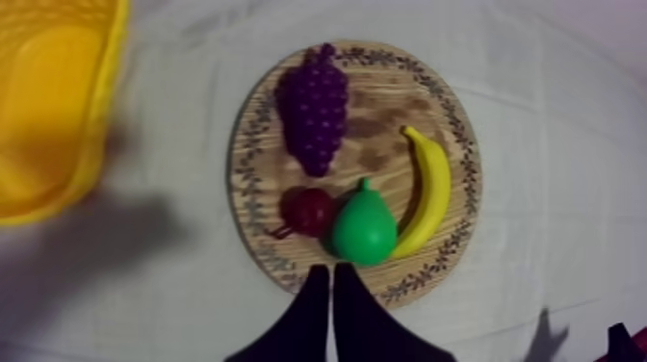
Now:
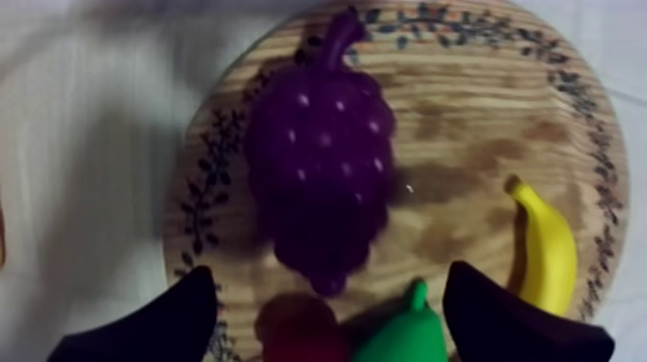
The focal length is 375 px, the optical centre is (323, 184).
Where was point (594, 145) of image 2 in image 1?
[446, 110]
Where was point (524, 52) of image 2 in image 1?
[400, 67]
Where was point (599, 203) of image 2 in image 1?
[457, 141]
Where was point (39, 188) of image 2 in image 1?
[144, 128]
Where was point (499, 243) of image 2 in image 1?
[402, 160]
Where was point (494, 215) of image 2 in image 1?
[396, 145]
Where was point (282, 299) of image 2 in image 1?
[293, 188]
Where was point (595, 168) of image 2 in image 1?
[449, 122]
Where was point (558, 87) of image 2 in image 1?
[420, 82]
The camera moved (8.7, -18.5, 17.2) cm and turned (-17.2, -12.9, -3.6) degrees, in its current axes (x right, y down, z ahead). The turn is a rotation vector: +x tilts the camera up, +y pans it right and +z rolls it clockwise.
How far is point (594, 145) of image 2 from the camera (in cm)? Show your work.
Match in image 1: (446, 110)
Lens distortion: too large to triangulate
Estimated depth ≈ 20.0 cm
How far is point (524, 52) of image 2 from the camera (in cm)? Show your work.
Match in image 1: (400, 67)
Lens distortion: too large to triangulate
Estimated depth ≈ 18.3 cm
